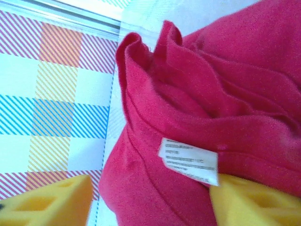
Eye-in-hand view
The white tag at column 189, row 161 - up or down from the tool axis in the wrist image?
up
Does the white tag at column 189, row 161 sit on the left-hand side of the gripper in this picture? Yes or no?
No
